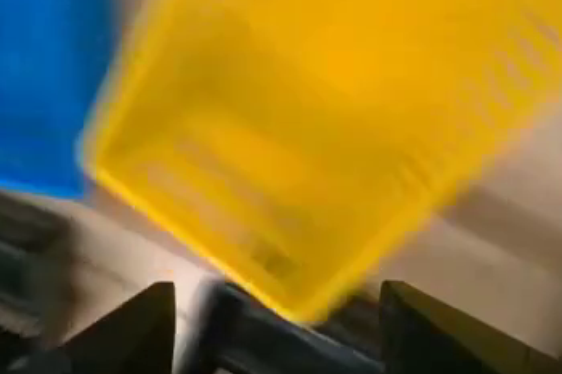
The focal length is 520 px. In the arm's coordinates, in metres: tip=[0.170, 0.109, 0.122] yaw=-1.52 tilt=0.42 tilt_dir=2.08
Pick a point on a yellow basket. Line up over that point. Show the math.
Yellow basket: at (350, 50)
Where the gripper would land: (373, 110)
Gap right in the picture ≈ -0.012 m
Gap up in the picture ≈ 0.024 m
Picture right, in the arm's axes = (cos(yaw), sin(yaw)) = (cos(-1.52), sin(-1.52)) = (0.051, -0.999)
Picture up, in the arm's axes = (-sin(yaw), cos(yaw)) = (0.999, 0.051)
Move = gap right × picture right + gap up × picture up = -0.012 × (0.051, -0.999) + 0.024 × (0.999, 0.051) = (0.023, 0.013) m
Target = tip + move = (0.170, 0.109) + (0.023, 0.013) = (0.193, 0.122) m
Distance to move = √(0.023² + 0.013²) = 0.026 m
Lined up before moving (within 0.02 m)? 0.026 ≥ 0.02, so no
